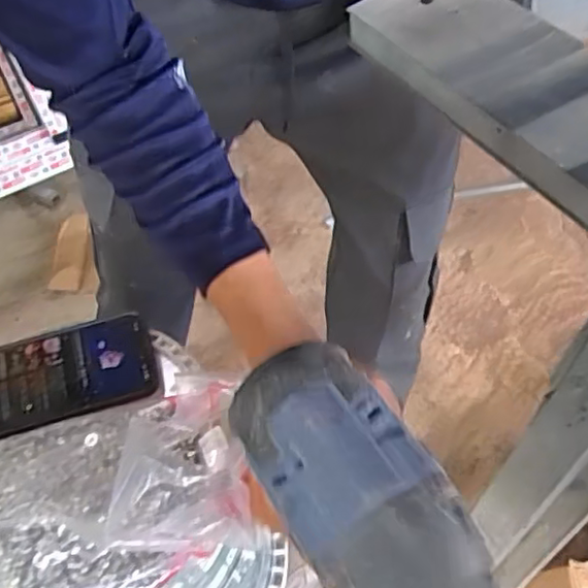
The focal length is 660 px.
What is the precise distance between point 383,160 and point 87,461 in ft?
1.236

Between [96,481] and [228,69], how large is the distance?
0.385m

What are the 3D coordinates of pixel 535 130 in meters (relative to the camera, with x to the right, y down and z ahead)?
(0.145, -0.098, 0.400)

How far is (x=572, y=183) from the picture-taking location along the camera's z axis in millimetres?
387

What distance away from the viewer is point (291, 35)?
0.569 meters

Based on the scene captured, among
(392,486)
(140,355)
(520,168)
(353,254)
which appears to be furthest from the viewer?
(353,254)

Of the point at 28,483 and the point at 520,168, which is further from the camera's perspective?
the point at 28,483

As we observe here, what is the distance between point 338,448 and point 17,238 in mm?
1358

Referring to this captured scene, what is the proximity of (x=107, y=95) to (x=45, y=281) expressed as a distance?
1052 mm

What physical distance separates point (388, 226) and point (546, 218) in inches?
35.51

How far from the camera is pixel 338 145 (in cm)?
62.7

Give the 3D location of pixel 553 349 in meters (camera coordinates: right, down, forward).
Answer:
(0.491, 0.104, 1.264)

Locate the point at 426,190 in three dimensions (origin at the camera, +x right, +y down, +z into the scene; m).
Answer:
(0.129, -0.101, 0.646)

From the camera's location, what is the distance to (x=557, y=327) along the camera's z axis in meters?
1.285

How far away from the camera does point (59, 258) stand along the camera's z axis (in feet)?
4.609

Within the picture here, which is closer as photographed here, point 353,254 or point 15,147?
point 353,254

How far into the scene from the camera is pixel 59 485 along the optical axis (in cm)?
48.0

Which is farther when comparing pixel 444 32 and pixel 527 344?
pixel 527 344

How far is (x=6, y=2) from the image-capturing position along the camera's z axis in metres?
0.327

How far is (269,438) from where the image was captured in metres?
0.258

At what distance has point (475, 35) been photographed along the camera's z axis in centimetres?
48.2

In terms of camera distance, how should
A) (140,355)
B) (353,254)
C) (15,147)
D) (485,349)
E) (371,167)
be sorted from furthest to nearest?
1. (15,147)
2. (485,349)
3. (353,254)
4. (371,167)
5. (140,355)

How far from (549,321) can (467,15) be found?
917mm
